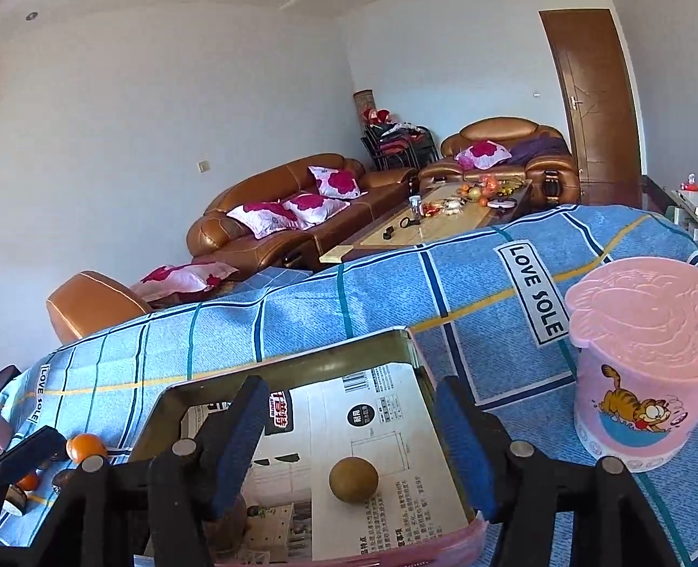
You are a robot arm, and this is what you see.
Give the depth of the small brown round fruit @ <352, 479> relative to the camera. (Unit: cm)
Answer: Looks like 14.9 centimetres.
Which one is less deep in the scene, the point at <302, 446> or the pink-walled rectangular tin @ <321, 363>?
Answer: Looks like the point at <302, 446>.
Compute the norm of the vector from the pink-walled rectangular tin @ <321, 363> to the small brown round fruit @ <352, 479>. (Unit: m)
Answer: Straight line: 0.099 metres.
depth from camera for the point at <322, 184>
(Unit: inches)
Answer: About 113.7 inches from the camera.
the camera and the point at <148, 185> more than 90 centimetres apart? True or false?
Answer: True
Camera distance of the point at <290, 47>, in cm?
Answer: Somewhere near 305.3 centimetres.
